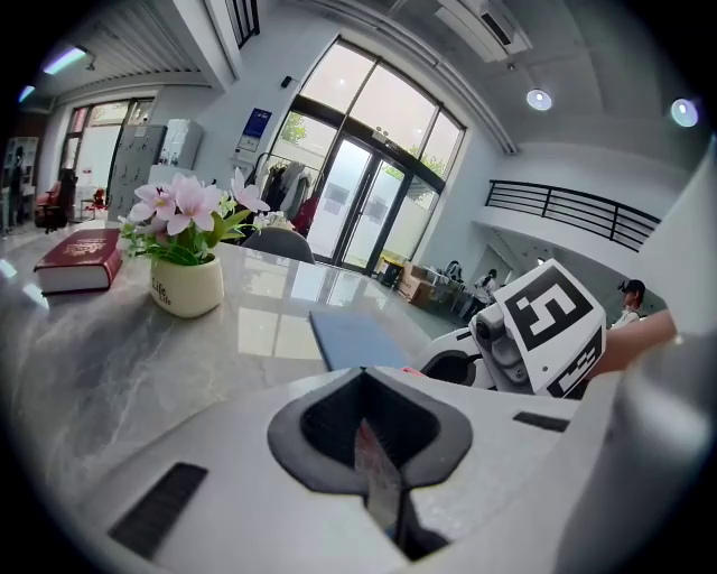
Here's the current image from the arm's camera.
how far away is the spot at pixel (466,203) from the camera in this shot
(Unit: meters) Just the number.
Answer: 3.485
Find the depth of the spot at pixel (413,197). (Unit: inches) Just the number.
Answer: 133.9
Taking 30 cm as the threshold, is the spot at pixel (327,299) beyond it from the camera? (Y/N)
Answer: Y
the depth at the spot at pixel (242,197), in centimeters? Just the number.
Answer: 17.7
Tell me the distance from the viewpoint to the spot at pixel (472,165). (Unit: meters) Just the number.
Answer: 3.142
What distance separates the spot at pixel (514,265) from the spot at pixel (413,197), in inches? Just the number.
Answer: 197.2
